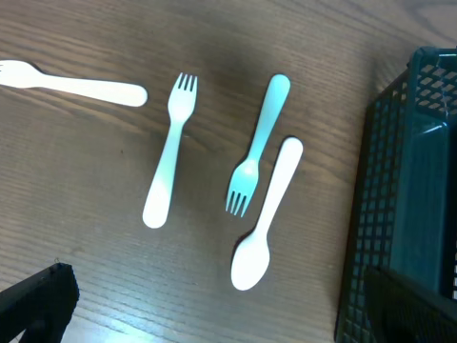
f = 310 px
[request] Suppose the image is mirrored so that its top and bottom trade places. Is the dark basket at [435, 220] then on the right or left side?
[reply] right
[request] Would the part of the dark basket at [435, 220] be in the half of this photo touching the neighbouring image if the neighbour went on the left?
[reply] no
